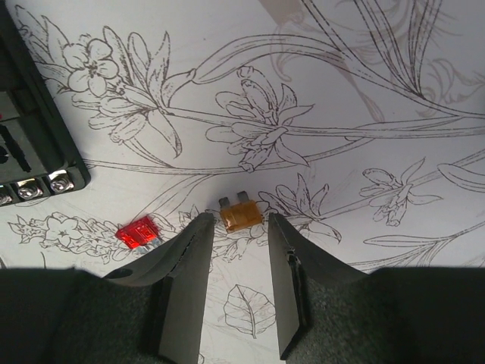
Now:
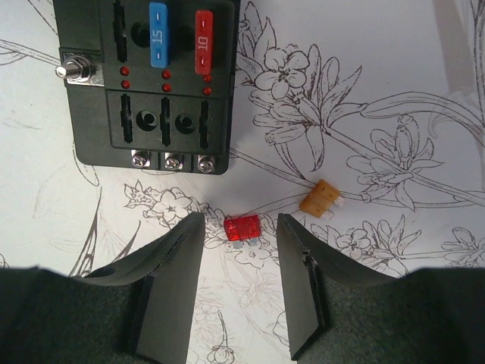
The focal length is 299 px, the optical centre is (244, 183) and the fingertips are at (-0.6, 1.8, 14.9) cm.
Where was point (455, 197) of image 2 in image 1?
[347, 138]
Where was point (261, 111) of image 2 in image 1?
[92, 114]
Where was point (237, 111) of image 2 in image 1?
[69, 121]
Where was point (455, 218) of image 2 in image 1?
[359, 160]
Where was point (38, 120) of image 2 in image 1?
out of view
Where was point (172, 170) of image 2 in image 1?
[33, 198]
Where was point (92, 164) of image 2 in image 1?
out of view
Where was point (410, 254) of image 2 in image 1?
[328, 212]
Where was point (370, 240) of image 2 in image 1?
[277, 209]
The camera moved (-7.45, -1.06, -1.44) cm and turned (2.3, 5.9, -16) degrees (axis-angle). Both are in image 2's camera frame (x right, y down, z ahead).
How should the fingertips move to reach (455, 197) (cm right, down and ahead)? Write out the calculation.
In image 1: (347, 138)
Lens distortion: small
With the camera's turn undone = (347, 138) rotated by (-2.3, -5.9, 16) degrees = (320, 176)
Shift in x = 320 - 455 = -135 px
Pixels from centre = 320 - 244 = 76 px
Depth = (focal length * move right - pixels from centre * move ahead) / shift = (299 * (-7.45) - 76 * (-1.44)) / (-135) = (-2227.55 - (-109.44)) / (-135) = -2118.11 / (-135) = 15.7 cm
Right of the camera = (x - centre x) * depth / focal length = (455 - 244) * 15.7 / 299 = 11.1 cm
Down from the camera = (y - centre y) * depth / focal length = (197 - 183) * 15.7 / 299 = 0.7 cm
From the fingertips = (right, down, depth) - fingertips = (11.1, 0.7, 15.7) - (-0.6, 1.8, 14.9) = (11.7, -1.1, 0.8) cm
Between the fingers? no
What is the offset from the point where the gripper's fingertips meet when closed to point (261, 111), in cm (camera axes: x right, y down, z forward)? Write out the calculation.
In image 1: (92, 114)
Lens distortion: small
With the camera's turn undone = (92, 114) rotated by (-2.3, -5.9, 16) degrees = (79, 78)
Shift in x = 79 - 261 = -182 px
Pixels from centre = 79 - 244 = -165 px
Depth = (focal length * move right - pixels from centre * move ahead) / shift = (299 * (-7.45) - (-165) * (-1.44)) / (-182) = (-2227.55 - 237.6) / (-182) = -2465.15 / (-182) = 13.5 cm
Right of the camera = (x - centre x) * depth / focal length = (261 - 244) * 13.5 / 299 = 0.8 cm
Down from the camera = (y - centre y) * depth / focal length = (111 - 183) * 13.5 / 299 = -3.3 cm
From the fingertips = (right, down, depth) - fingertips = (0.8, -3.3, 13.5) - (-0.6, 1.8, 14.9) = (1.4, -5.1, -1.4) cm
Between the fingers? no
